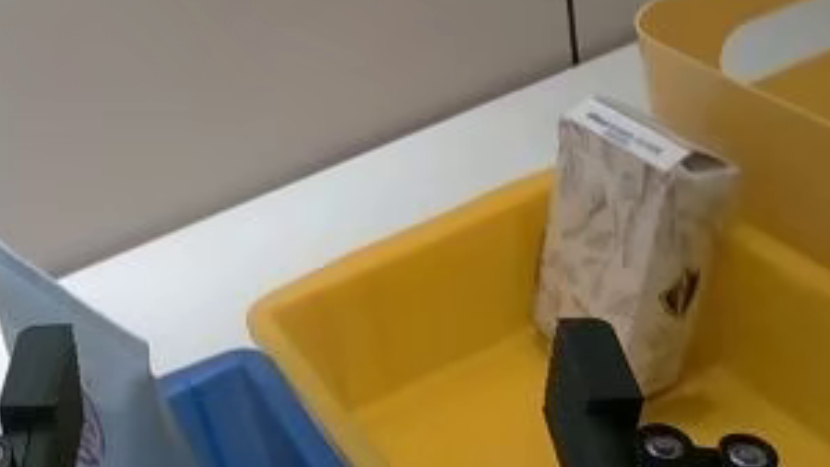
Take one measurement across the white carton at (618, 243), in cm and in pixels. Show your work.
Physical span ≈ 6.5 cm
Edge pixels: (548, 221), (704, 271)
Span in pixels = sqrt((704 - 548)^2 + (271 - 221)^2) = 164 px
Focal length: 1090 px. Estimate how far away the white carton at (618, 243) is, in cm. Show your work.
Depth = focal length * physical span / span in pixels = 1090 * 6.5 / 164 = 43.2 cm
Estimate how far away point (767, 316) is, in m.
0.408
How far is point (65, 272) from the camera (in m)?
0.610
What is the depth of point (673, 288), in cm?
40.8
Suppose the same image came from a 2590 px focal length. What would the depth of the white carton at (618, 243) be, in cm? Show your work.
Depth = focal length * physical span / span in pixels = 2590 * 6.5 / 164 = 102.7 cm
